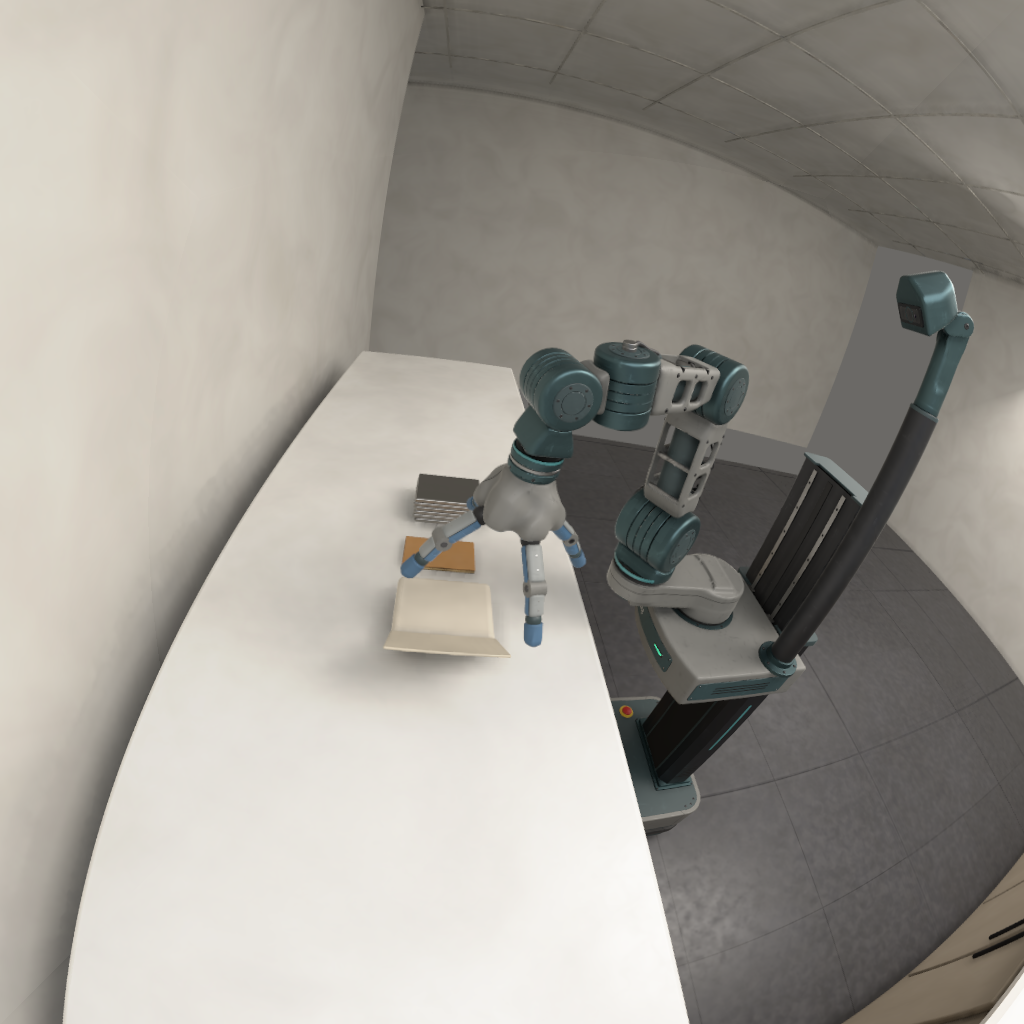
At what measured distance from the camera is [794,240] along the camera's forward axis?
389.3 centimetres

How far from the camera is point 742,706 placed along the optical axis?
934mm

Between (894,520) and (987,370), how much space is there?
1.942 m

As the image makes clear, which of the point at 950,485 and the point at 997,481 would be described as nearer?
the point at 997,481

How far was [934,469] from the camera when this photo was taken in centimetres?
330.8

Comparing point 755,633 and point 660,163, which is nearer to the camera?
point 755,633

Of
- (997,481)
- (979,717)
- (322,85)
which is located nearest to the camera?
(322,85)

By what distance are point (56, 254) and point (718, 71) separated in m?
3.288

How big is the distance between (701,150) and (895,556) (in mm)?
4400

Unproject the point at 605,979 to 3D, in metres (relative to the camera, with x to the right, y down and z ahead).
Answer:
(0.104, 0.522, 0.320)

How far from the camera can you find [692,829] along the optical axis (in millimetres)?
1268

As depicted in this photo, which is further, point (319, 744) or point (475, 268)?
point (475, 268)

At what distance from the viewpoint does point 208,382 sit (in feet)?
2.750

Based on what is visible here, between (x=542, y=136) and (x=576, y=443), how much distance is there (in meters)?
2.955

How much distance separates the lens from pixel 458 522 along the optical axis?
1.730 ft

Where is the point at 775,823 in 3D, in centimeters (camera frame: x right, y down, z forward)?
(100.2, 118.5, 127.9)

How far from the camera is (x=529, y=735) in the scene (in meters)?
0.606

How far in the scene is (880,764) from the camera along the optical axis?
1490mm

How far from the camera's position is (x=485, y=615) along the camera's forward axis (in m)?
0.724

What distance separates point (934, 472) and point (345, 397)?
519.5 centimetres

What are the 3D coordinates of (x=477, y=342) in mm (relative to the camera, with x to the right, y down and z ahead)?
(-346, -1699, 4424)

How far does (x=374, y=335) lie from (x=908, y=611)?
17.664 feet

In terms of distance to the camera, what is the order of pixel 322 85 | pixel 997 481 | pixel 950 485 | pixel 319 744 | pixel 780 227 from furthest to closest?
pixel 780 227
pixel 950 485
pixel 997 481
pixel 322 85
pixel 319 744
